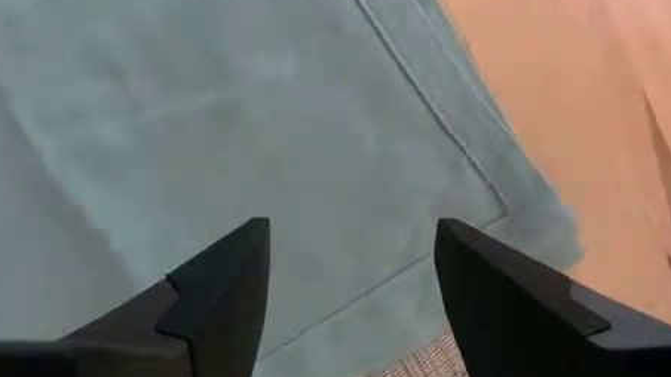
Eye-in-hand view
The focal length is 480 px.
Could you estimate how far point (558, 135) is from the camera (cm)? Tell me briefly.
From the lens, point (558, 135) is about 15.6 cm away.
I'd like to know how much farther point (416, 143) is than point (532, 290) from where the camera is. Give it in cm. Tell me briefly.
Depth-wise, point (416, 143) exceeds point (532, 290) by 7.9 cm.
How much distance separates the camera from point (655, 299) (cm)? Tell me briefly.
Point (655, 299) sits 16.0 cm from the camera.
Calculate the distance from point (410, 135) to point (628, 281). Give it in cm. Tell me briefly.
The segment joining point (410, 135) and point (628, 281) has a length of 8.6 cm.
